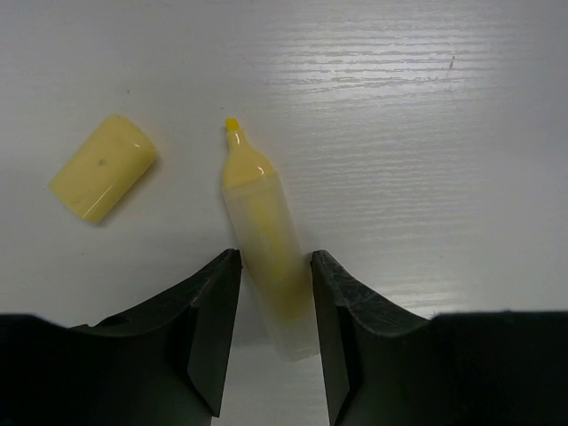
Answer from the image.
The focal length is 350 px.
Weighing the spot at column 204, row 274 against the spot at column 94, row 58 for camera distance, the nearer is the spot at column 204, row 274.
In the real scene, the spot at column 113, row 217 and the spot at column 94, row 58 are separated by 6.6 centimeters, point to point.
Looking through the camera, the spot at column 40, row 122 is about 14.4 centimeters away.
